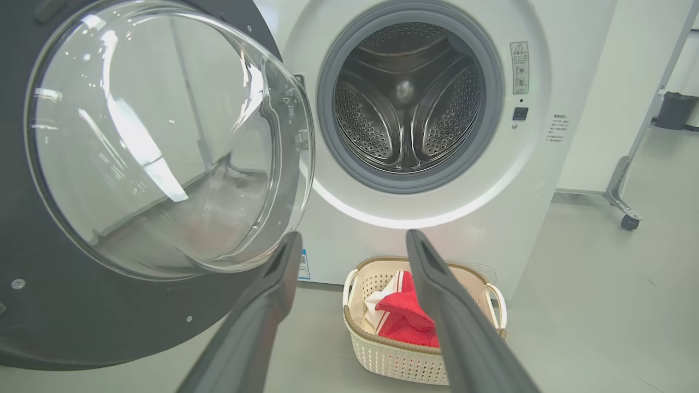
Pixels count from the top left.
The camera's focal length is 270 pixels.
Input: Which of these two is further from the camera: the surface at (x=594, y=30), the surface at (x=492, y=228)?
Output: The surface at (x=492, y=228)
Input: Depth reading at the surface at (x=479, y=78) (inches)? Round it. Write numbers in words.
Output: Eighteen inches
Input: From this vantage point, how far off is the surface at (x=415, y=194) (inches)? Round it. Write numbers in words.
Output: Twenty-two inches
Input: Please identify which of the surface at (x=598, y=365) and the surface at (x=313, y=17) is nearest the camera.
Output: The surface at (x=313, y=17)
